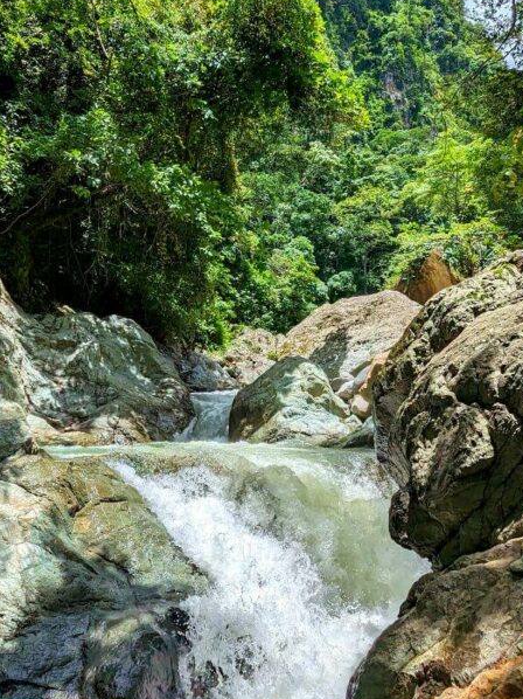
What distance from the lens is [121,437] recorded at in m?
9.14

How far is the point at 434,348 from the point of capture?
4.64 metres

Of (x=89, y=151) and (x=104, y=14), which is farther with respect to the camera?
(x=104, y=14)

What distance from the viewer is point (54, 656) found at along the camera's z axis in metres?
3.87

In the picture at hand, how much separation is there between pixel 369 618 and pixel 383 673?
2.89 metres

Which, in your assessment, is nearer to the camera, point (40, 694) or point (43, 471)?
point (40, 694)

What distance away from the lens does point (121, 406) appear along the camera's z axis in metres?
9.73

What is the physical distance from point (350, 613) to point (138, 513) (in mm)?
2365

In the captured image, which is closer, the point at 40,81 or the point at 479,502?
the point at 479,502

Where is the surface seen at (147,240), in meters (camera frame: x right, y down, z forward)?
(-2.65, -2.56, 12.11)

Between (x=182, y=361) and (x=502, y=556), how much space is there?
1174cm

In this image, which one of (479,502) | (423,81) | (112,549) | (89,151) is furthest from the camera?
(423,81)

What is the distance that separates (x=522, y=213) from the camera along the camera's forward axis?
12.8 metres

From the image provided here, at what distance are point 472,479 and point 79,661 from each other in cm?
309

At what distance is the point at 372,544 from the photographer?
589 cm

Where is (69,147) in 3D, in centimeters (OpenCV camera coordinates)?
(-358, -376, 965)

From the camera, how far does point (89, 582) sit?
4522mm

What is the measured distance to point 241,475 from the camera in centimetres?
643

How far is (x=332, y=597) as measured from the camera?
5.33 m

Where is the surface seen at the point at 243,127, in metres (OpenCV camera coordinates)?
(-0.44, -5.35, 12.50)

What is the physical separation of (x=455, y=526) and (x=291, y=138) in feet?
41.2

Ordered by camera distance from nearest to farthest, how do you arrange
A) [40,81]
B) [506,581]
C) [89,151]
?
[506,581] → [89,151] → [40,81]

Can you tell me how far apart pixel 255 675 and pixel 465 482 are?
8.42 feet
